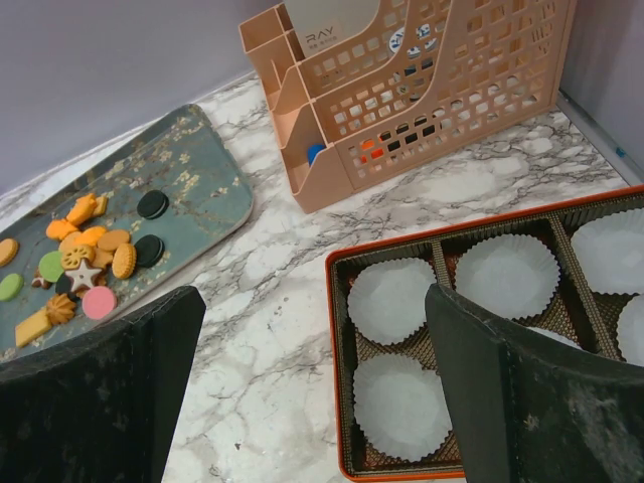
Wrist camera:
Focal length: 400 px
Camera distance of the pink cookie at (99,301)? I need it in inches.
20.2 inches

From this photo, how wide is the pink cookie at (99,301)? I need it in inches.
1.8 inches

